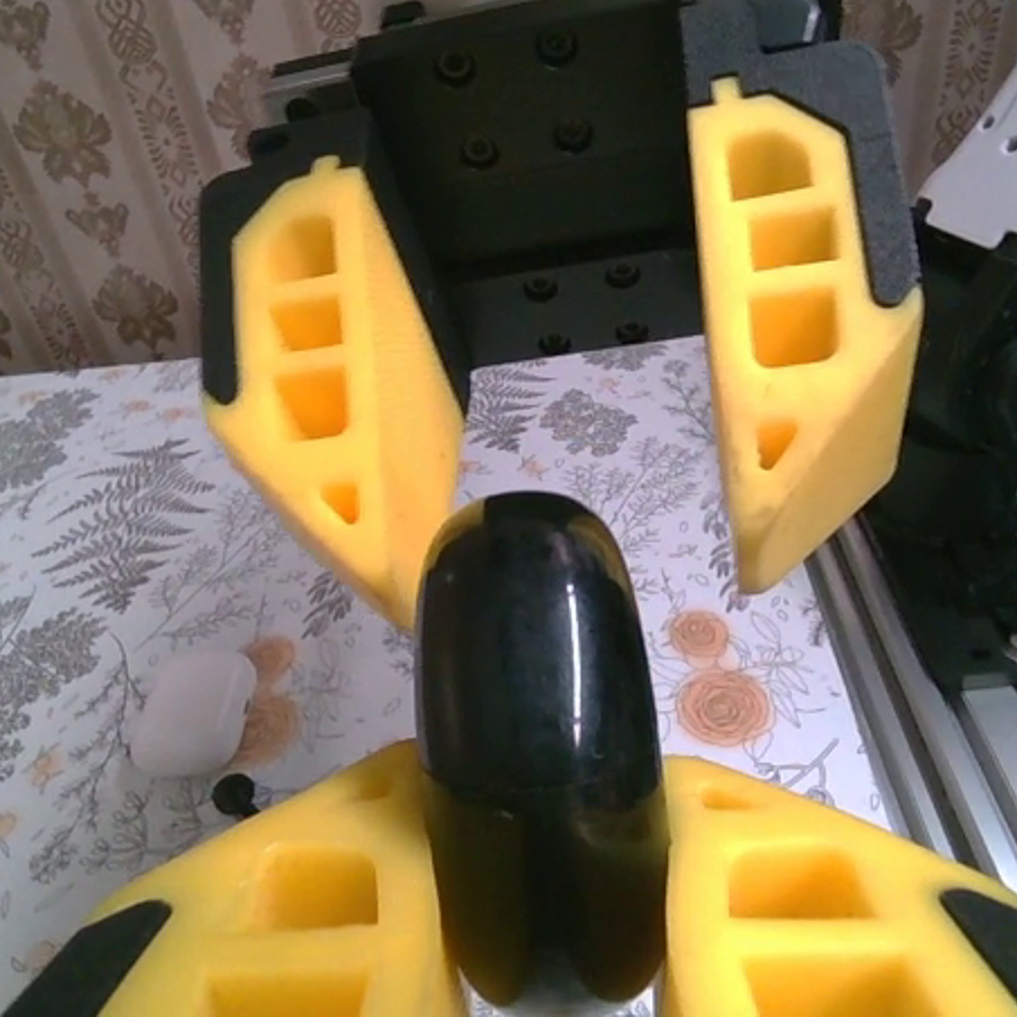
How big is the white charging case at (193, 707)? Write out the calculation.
Physical span ≈ 5.3 cm
Edges: (175, 774), (208, 653)
Span in the image = √((208 − 175)² + (774 − 653)²) = 125 px
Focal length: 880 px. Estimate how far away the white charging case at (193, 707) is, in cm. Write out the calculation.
Depth = focal length × physical span / span in the image = 880 × 5.3 / 125 = 37.3 cm
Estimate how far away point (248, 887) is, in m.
0.067
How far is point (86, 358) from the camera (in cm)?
73.0
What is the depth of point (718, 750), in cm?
35.0
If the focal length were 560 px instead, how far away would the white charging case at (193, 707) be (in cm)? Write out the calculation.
Depth = focal length × physical span / span in the image = 560 × 5.3 / 125 = 23.7 cm
